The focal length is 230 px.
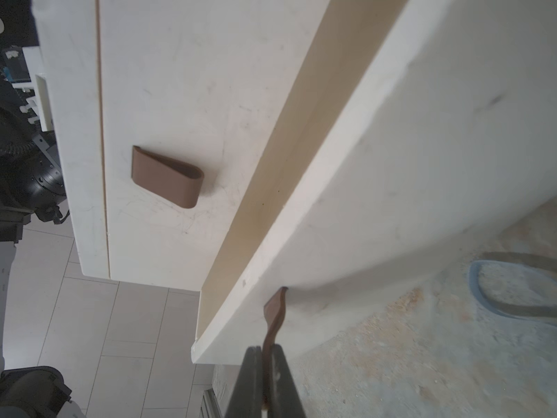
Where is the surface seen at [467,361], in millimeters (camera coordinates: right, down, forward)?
(122, 92, 156)

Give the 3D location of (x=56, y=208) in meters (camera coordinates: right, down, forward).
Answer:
(-0.319, -0.002, 0.315)

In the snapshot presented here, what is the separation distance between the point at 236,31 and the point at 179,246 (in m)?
0.139

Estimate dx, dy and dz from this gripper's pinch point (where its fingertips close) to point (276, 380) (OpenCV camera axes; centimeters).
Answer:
(0.5, -0.6, -2.3)

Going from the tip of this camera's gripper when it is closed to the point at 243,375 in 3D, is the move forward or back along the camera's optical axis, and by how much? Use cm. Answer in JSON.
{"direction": "back", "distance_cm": 2.0}

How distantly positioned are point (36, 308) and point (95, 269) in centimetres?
63.4

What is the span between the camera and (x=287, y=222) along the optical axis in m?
0.071

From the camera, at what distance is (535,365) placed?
13.1 cm

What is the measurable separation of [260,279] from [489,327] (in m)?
0.157

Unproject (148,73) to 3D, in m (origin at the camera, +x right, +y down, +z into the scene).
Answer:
(-0.051, -0.049, 0.091)

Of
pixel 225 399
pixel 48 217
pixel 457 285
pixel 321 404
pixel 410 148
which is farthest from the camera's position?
pixel 225 399

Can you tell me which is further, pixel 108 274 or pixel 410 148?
pixel 108 274

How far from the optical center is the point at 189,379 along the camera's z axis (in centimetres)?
64.9

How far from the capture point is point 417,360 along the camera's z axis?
0.600 ft

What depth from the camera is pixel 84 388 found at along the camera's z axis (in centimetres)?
55.6

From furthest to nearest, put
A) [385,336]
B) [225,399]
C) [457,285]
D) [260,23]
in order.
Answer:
[225,399] > [385,336] > [457,285] > [260,23]

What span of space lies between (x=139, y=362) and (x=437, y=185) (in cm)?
80.6

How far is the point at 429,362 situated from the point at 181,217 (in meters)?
0.204

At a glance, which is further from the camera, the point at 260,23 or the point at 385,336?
the point at 385,336

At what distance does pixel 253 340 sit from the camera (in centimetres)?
13.2

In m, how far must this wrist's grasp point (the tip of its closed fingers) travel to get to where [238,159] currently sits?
0.086

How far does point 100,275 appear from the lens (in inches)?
7.05

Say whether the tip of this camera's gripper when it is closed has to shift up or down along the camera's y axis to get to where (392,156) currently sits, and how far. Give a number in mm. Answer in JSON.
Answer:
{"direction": "up", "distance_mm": 66}

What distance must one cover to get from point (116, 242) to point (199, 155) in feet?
0.324

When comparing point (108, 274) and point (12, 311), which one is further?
point (12, 311)

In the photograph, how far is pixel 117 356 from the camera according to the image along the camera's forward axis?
594mm

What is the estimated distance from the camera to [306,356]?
30.4 centimetres
